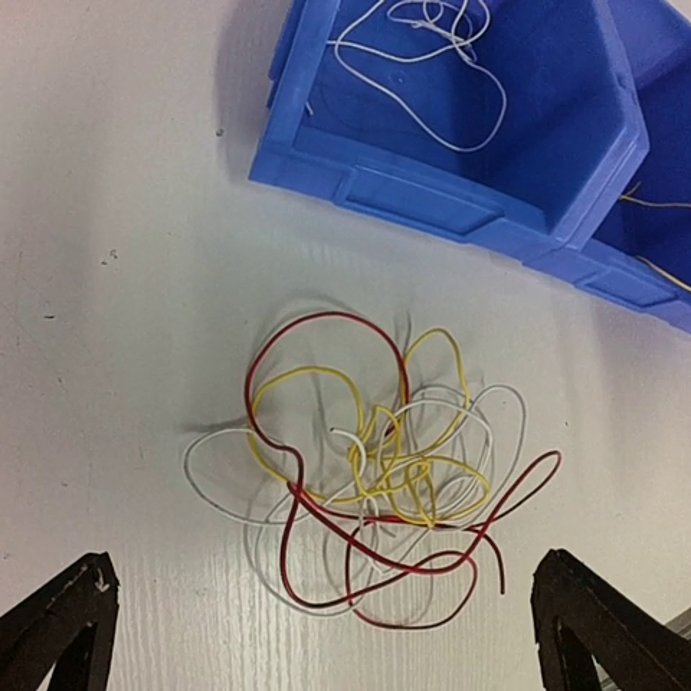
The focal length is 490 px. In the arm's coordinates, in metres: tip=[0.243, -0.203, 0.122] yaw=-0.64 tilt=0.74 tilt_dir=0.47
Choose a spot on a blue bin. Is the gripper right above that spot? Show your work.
Blue bin: pixel (530, 195)
Going straight down, the gripper lands at: (222, 511)
Gap right in the picture: about 0.140 m
Gap up in the picture: about 0.153 m
Picture right, in the arm's axes = (cos(yaw), sin(yaw)) = (cos(-0.64), sin(-0.64)) = (0.802, -0.597)
Picture up, in the arm's axes = (-sin(yaw), cos(yaw)) = (0.597, 0.802)
Move = gap right * picture right + gap up * picture up = 0.140 * (0.802, -0.597) + 0.153 * (0.597, 0.802) = (0.204, 0.039) m
New position = tip + move = (0.243, -0.203) + (0.204, 0.039) = (0.447, -0.164) m
Distance to move = sqrt(0.204^2 + 0.039^2) = 0.208 m
Lined up (within 0.02 m)? 0.208 >= 0.02, so no
